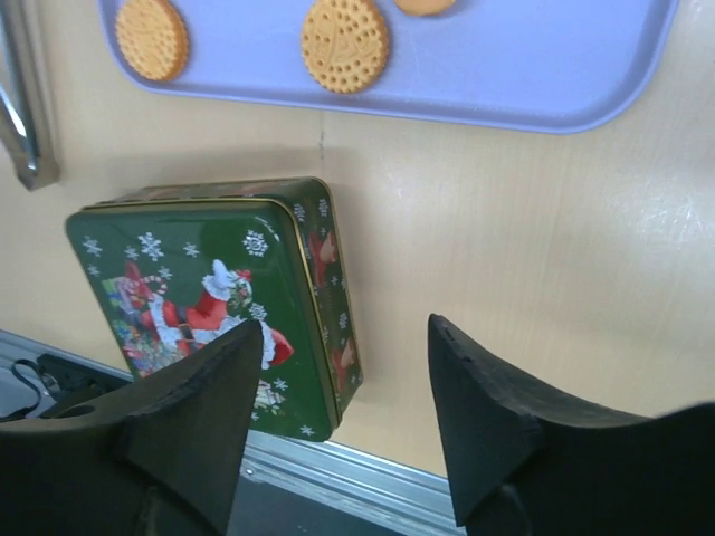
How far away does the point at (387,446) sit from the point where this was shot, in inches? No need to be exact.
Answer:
14
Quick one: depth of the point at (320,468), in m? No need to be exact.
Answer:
0.41
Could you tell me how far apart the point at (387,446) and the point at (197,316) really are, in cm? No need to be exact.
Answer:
19
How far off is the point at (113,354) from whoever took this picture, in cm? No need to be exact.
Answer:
44
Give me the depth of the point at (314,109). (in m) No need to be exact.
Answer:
0.26
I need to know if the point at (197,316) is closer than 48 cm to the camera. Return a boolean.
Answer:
true
